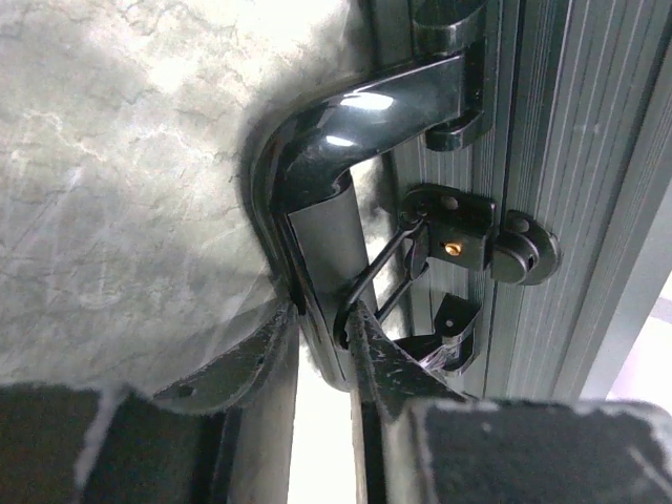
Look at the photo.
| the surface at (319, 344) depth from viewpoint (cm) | 16 |
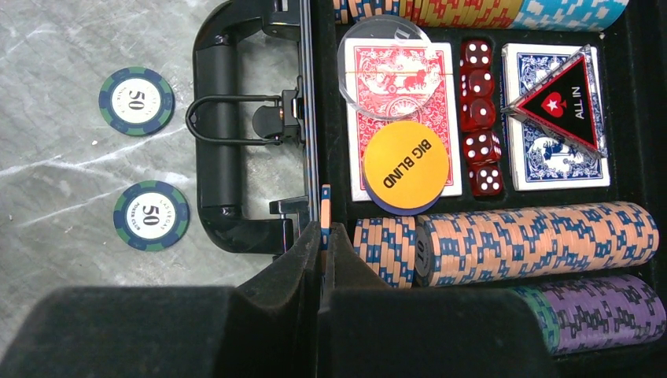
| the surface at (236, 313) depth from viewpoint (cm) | 4 |
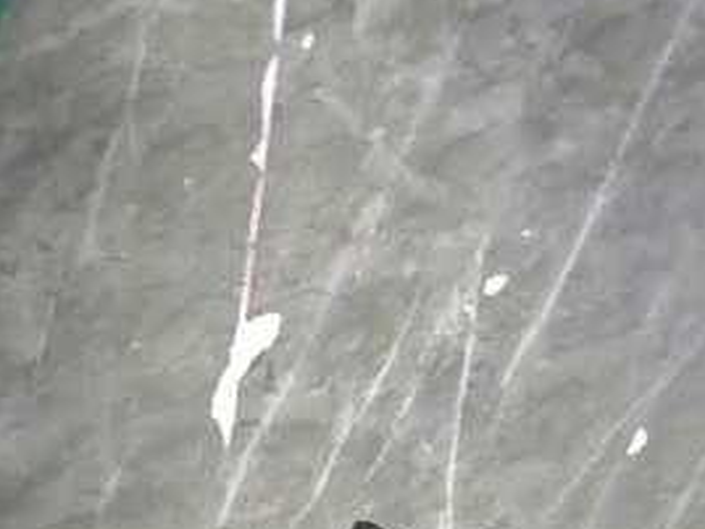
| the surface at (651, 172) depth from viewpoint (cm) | 35 |
